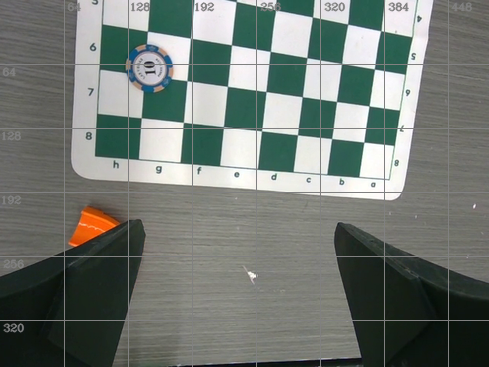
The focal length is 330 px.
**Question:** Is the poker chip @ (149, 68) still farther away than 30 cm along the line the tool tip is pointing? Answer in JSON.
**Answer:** {"value": false}

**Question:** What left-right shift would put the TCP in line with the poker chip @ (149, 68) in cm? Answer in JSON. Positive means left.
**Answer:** {"left_cm": 7.8}

